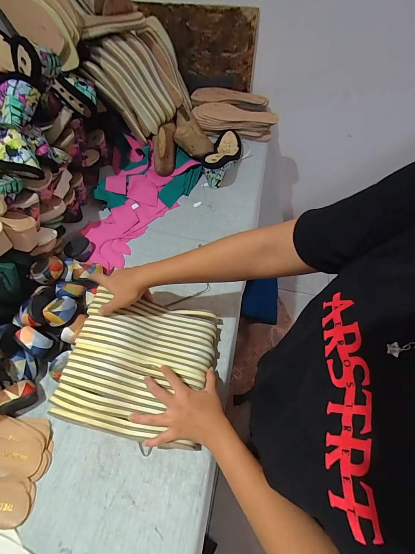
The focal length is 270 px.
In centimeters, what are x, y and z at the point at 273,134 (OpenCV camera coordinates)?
(20.3, -43.7, 83.7)

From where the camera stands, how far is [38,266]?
577 mm

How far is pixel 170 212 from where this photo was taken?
0.73 meters

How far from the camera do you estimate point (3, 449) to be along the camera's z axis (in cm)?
47.6

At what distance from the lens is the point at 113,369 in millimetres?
470

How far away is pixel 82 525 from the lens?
0.43 m

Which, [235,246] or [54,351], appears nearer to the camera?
[235,246]

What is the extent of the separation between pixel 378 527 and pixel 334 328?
0.12 meters

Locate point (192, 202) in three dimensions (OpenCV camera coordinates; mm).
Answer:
(-41, -203, 744)

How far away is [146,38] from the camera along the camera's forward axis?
0.70 metres

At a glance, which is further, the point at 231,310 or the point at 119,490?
the point at 231,310

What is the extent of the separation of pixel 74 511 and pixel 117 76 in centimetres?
92.7

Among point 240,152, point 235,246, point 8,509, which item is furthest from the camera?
point 240,152

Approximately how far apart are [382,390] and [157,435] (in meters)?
0.37

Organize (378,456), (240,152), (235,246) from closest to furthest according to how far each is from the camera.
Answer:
(378,456) → (235,246) → (240,152)

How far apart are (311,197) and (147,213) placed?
32.92 inches

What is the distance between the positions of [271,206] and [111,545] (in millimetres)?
1234

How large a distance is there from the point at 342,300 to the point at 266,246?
0.491 ft

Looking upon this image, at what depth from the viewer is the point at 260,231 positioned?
1.206ft

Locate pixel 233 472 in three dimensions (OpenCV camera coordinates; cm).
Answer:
(3.4, 25.2, 35.2)

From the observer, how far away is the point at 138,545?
1.359ft

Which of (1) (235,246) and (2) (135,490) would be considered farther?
(2) (135,490)

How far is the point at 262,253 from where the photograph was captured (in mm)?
364
